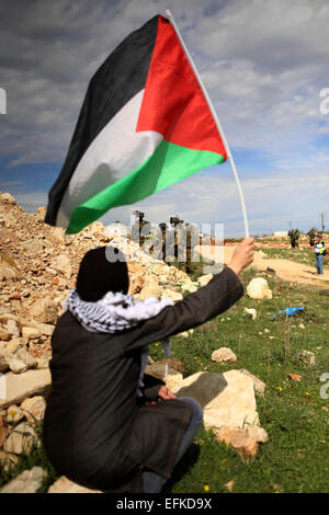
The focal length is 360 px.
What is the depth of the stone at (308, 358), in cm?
515.2
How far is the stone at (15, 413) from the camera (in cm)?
302.3
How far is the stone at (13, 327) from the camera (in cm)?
439.8
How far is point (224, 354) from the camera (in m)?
5.117
